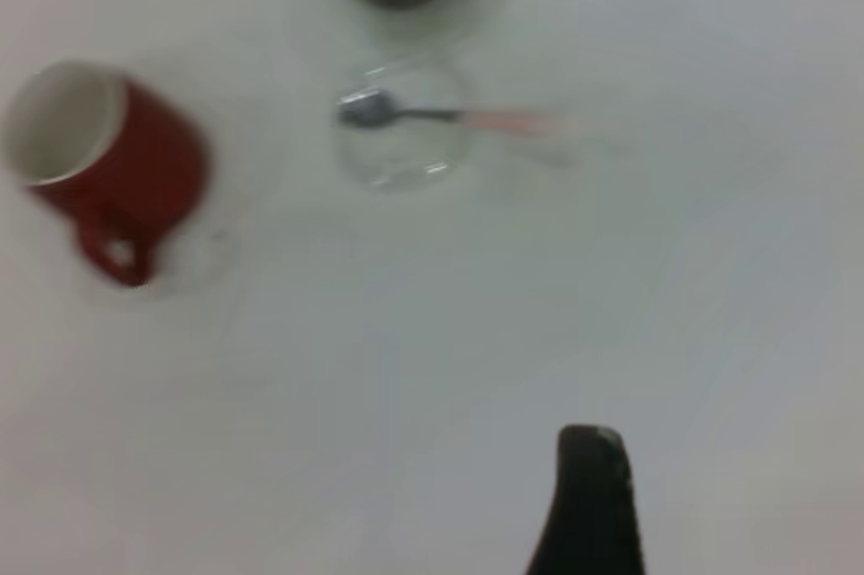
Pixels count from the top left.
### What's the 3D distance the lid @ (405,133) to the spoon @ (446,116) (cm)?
2.5 cm

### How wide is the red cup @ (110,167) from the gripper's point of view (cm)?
11.2 cm

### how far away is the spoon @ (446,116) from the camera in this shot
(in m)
0.575 m

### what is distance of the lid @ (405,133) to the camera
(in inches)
22.8 in

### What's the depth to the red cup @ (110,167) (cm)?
54.4 cm

